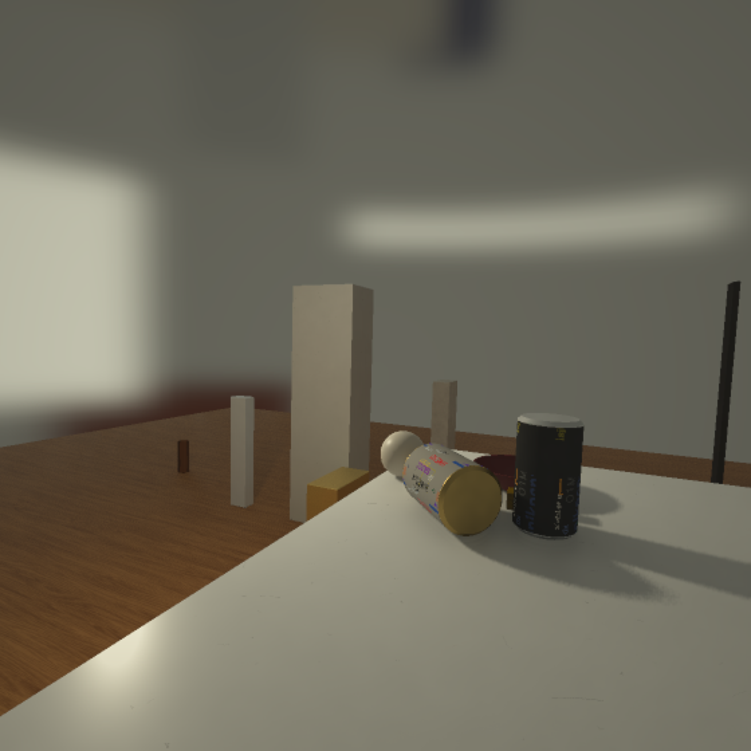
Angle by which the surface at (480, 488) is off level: 90 degrees
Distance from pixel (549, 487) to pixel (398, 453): 22.6 cm
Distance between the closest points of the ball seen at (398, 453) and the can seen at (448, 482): 6.9 cm
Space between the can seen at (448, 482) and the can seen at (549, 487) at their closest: 2.0 cm
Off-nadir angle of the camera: 86 degrees
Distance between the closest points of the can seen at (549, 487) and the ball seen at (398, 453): 16.0 cm
